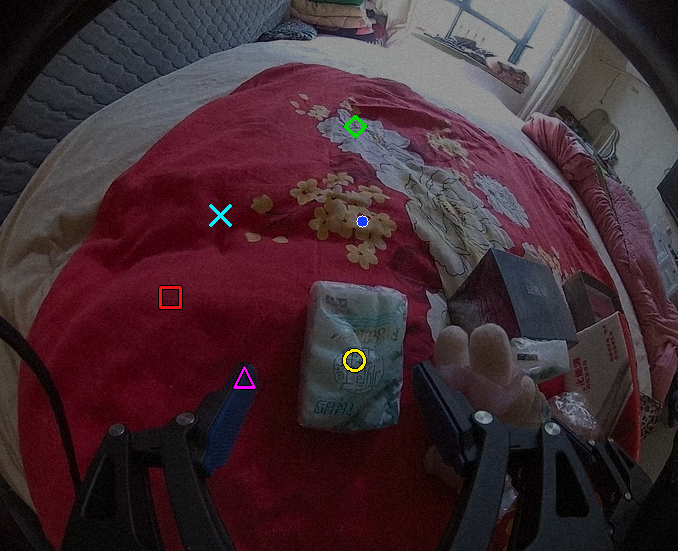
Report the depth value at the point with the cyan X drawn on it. roughly 17.7 cm
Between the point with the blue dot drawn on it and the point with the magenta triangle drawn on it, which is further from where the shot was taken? the point with the blue dot drawn on it
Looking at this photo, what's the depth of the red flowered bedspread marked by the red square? roughly 12.7 cm
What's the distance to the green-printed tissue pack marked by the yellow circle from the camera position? roughly 12.2 cm
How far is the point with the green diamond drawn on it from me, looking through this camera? roughly 30.1 cm
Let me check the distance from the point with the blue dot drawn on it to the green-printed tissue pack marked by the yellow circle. roughly 12.5 cm
